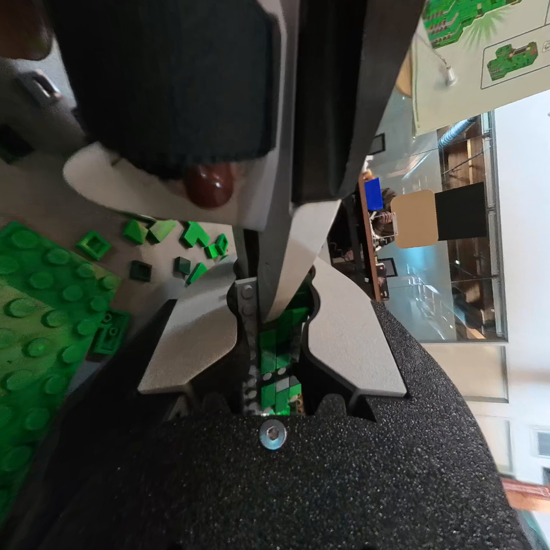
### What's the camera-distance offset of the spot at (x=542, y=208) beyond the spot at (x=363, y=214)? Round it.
Close to 1.26 metres.

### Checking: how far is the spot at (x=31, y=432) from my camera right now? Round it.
About 0.06 metres from the camera.

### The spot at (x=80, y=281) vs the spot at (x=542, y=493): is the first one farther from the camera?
no

